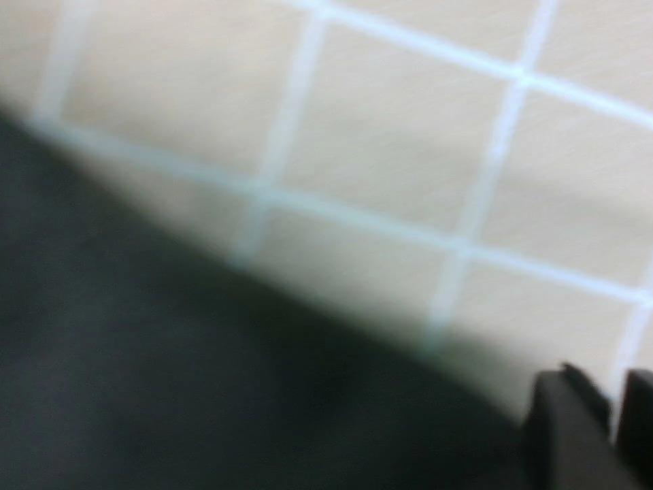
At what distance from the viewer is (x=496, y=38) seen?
14.3cm

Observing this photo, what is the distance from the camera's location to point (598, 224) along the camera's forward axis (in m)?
0.147

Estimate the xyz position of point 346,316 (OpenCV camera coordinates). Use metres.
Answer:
(0.005, 0.017, 0.143)

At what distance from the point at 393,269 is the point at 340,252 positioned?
1.3 centimetres

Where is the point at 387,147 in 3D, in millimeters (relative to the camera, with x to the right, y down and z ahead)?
(14, -23, 142)

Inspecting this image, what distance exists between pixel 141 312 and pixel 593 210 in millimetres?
108

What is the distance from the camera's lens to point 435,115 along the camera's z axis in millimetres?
143

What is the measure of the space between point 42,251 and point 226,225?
39 mm

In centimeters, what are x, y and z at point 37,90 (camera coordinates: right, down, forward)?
(-6.1, -3.2, 13.6)

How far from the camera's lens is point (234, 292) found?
141 mm

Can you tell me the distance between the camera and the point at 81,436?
14.0 cm

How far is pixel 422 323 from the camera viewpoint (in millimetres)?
144

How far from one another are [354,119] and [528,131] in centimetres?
4.2

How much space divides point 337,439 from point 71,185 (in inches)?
3.23

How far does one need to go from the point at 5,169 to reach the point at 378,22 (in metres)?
0.087

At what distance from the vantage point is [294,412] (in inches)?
5.64

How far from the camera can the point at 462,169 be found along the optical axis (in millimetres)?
144

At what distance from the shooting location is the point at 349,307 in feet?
0.468
